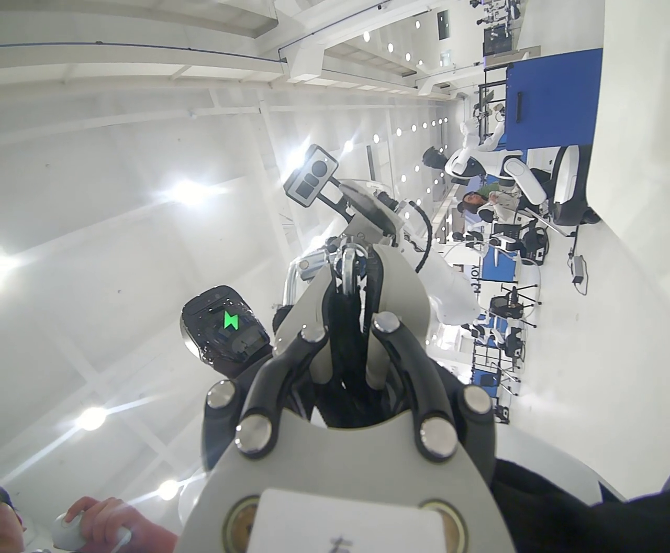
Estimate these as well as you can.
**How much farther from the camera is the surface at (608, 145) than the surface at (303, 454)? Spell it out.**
Forty centimetres

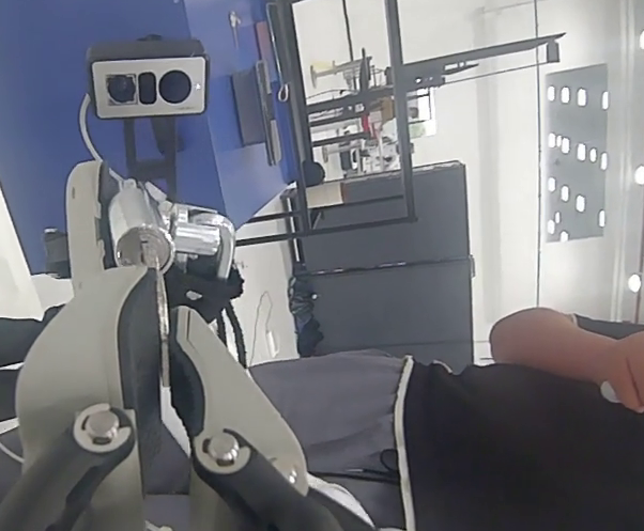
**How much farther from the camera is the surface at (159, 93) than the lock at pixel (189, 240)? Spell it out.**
Ten centimetres

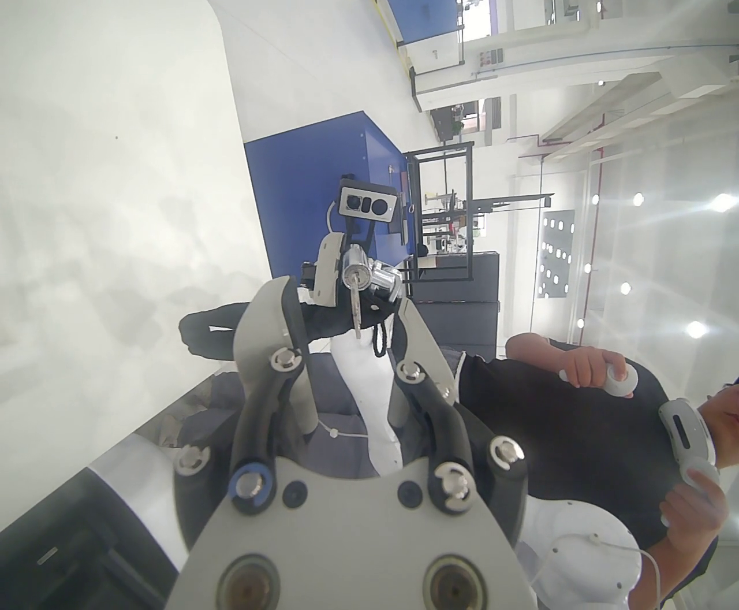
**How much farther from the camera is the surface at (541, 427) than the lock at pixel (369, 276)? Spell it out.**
Thirty-five centimetres

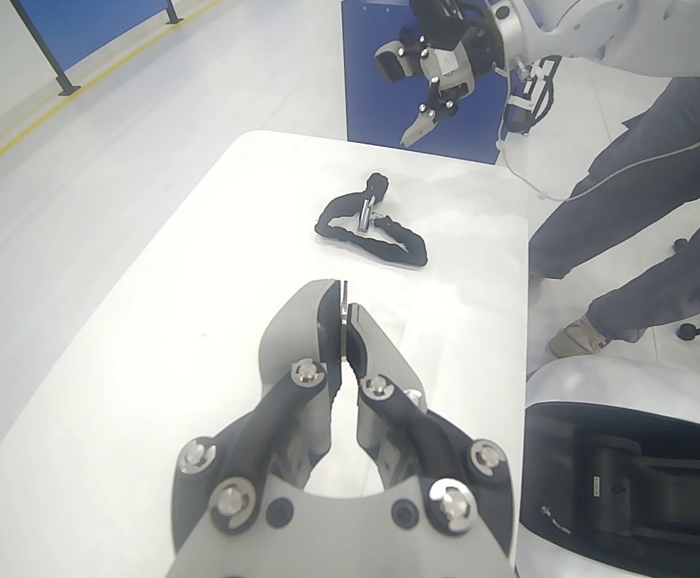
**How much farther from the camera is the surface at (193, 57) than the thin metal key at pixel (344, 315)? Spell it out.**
Two hundred forty-three centimetres

